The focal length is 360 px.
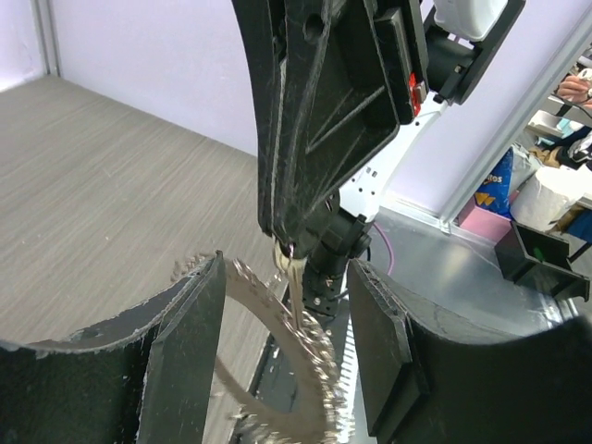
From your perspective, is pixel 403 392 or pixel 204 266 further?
pixel 204 266

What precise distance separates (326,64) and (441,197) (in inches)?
30.48

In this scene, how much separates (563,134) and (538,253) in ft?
3.262

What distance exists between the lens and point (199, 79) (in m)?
0.794

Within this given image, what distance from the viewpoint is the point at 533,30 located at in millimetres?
608

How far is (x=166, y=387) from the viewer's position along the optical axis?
7.6 centimetres

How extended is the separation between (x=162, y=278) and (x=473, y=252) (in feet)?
2.150

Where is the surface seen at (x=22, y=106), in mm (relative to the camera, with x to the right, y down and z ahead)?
(-560, -239, 733)

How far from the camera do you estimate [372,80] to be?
156mm

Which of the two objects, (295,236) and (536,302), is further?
(536,302)

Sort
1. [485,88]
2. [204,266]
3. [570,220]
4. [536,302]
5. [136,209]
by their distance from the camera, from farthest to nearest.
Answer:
[570,220] → [536,302] → [485,88] → [136,209] → [204,266]

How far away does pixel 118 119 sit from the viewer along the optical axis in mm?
799

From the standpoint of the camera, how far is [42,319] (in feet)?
1.464

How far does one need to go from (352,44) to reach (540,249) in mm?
877

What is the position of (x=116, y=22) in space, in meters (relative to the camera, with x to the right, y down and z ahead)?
(-0.383, -0.427, 0.761)

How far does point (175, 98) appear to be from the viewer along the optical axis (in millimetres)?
835

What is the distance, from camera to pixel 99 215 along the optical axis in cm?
58.9
